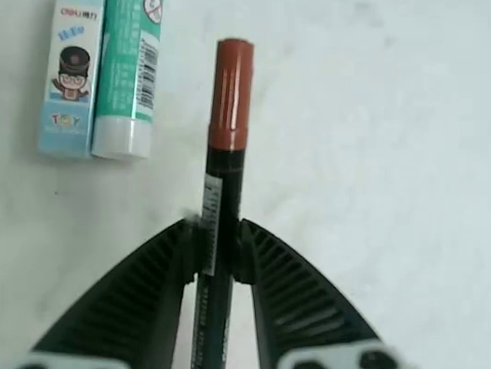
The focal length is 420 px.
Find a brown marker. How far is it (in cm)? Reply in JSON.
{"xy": [230, 116], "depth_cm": 12.3}
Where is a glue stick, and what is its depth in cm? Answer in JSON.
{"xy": [129, 69], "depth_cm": 14.4}
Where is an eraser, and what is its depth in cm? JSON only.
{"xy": [72, 69], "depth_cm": 14.3}
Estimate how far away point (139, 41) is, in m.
0.146
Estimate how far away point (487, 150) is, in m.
0.204
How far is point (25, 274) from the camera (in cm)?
15.2
